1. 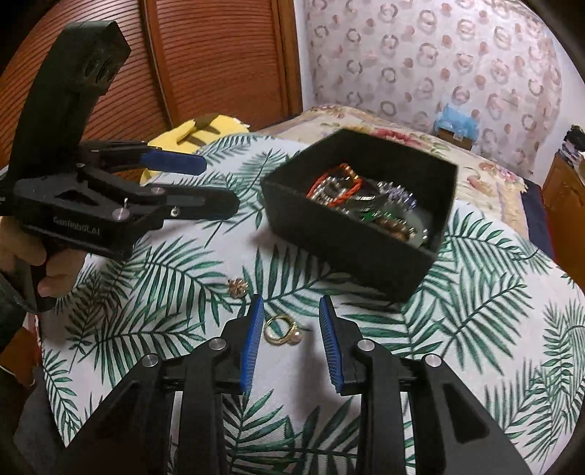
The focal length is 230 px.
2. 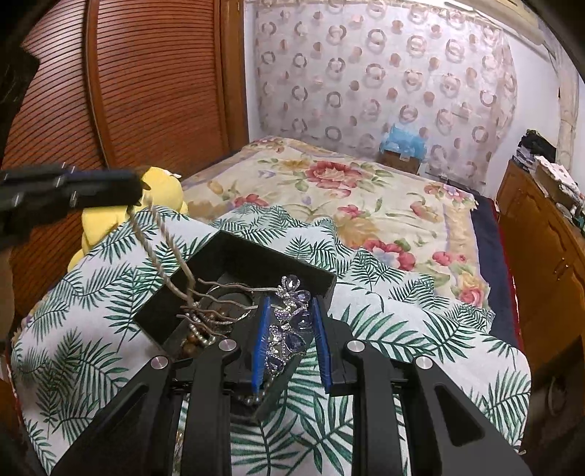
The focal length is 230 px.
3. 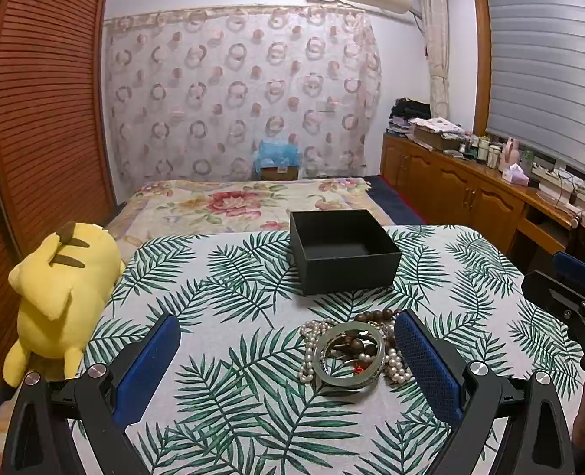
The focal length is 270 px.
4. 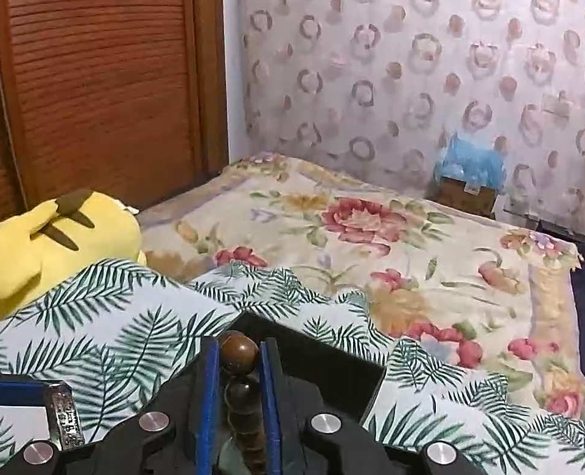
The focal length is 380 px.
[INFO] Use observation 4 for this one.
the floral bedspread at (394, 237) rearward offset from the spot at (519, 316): 30.3 cm
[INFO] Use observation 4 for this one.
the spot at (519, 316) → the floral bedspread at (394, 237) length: 44.5 cm
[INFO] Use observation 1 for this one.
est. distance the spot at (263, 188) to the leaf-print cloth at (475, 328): 19.4 cm
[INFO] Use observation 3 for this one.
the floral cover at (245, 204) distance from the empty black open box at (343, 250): 91.2 cm
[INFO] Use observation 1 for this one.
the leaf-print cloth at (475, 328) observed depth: 11.6 cm
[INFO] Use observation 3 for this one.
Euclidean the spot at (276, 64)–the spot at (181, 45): 78.1 cm
